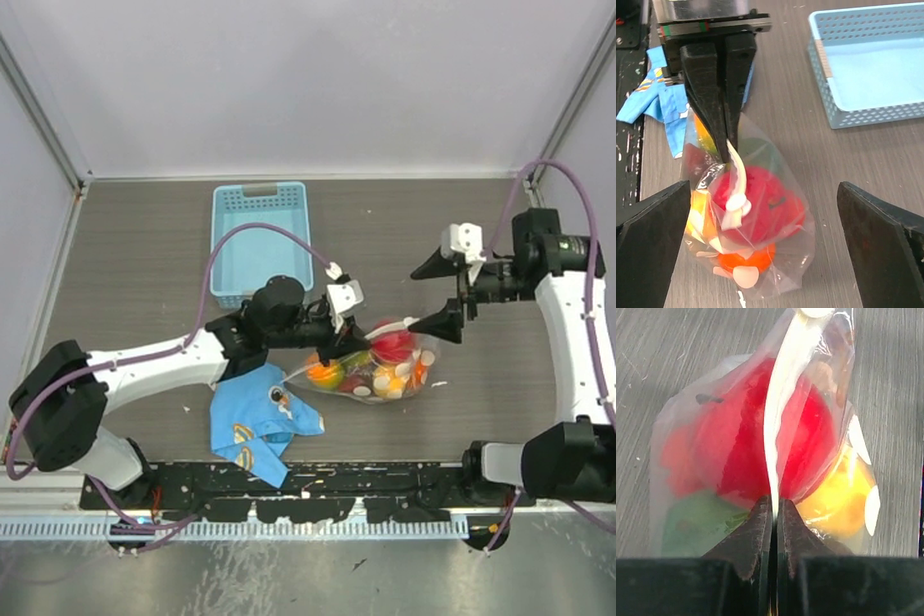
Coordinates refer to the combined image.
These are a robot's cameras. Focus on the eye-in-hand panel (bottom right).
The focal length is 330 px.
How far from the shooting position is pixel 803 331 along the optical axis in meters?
0.116

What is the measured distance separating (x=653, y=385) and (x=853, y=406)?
0.734ft

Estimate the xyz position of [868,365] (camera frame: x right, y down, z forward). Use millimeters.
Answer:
(121, -118, 404)

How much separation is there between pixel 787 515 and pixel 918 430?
31.1 centimetres

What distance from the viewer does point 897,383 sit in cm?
39.9

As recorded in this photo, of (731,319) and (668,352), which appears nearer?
(668,352)

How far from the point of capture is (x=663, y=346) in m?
0.382

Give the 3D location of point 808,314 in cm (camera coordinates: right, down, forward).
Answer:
(1.3, -4.9, 11.1)

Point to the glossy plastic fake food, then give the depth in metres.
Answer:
(736,444), 0.162 metres

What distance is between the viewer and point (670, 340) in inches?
15.21

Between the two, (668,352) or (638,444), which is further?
(668,352)

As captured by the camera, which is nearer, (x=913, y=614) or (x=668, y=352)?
(x=913, y=614)

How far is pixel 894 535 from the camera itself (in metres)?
0.324

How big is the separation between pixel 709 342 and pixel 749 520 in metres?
0.327

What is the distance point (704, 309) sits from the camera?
409 mm

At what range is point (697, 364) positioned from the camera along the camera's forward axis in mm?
377

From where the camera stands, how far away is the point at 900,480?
1.142 feet

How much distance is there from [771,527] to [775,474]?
2.5 centimetres
